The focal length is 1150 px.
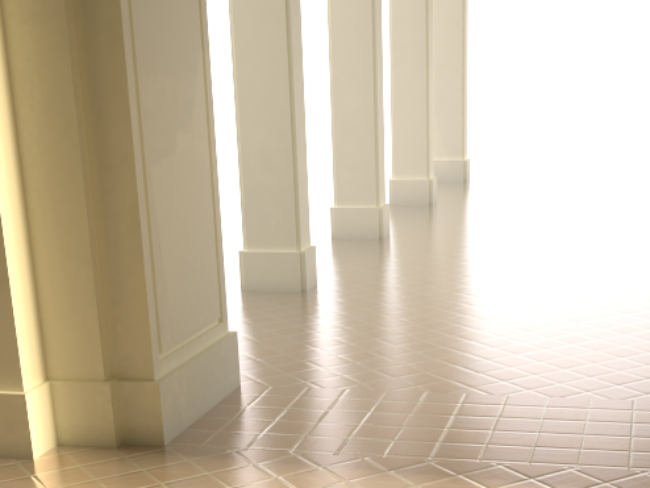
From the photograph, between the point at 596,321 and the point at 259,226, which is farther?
the point at 259,226

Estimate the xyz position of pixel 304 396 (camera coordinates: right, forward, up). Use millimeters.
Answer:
(-153, 8449, -1108)

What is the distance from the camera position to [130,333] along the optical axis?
7.39 m

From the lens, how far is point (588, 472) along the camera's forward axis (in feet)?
21.7

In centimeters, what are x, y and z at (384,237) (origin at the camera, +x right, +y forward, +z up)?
(83, 1629, 8)

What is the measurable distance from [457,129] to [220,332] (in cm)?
1550

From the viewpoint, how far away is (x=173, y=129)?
7.79 metres

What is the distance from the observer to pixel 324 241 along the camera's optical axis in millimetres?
16141

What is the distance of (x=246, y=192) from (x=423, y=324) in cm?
280

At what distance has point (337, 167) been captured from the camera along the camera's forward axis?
16.2 meters

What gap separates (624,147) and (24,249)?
25584 millimetres

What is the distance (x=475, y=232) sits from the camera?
16566 mm

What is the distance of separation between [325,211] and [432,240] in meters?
3.87

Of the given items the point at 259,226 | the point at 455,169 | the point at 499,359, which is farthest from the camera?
the point at 455,169

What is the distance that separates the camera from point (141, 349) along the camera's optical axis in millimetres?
7391

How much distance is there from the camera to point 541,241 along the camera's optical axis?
611 inches

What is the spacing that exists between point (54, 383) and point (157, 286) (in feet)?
3.00

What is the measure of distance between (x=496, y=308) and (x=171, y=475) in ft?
17.3

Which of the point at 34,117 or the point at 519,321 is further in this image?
the point at 519,321

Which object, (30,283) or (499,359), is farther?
(499,359)

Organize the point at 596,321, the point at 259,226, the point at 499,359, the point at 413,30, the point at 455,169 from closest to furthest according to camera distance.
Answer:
the point at 499,359, the point at 596,321, the point at 259,226, the point at 413,30, the point at 455,169

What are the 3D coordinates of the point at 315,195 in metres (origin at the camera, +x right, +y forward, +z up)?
(-0.18, 21.94, 0.86)

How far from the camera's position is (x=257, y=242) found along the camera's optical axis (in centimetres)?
1262
